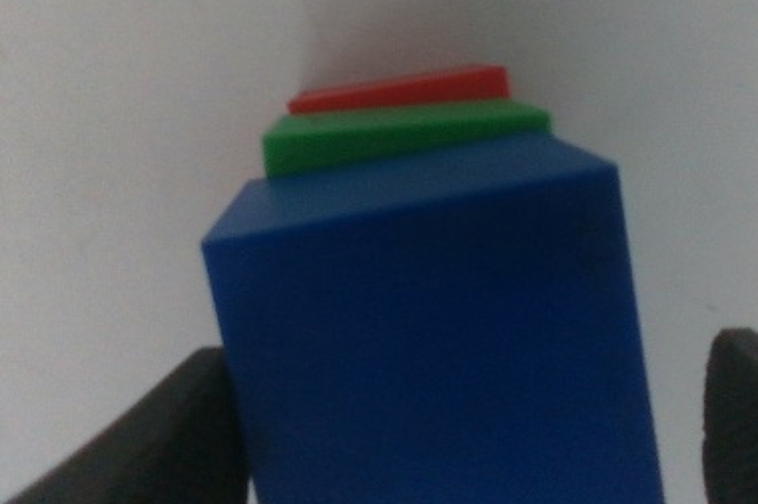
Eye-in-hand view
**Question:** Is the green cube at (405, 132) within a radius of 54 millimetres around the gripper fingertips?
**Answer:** No

